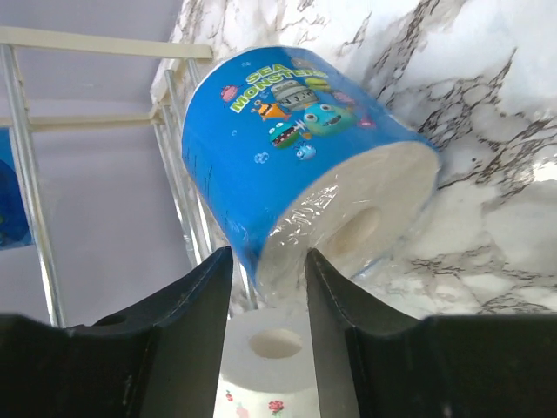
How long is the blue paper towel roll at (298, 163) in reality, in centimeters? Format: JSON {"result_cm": 13.9}
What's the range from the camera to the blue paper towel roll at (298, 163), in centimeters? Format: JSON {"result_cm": 13.4}
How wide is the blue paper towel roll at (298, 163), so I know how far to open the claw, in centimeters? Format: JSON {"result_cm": 9.7}
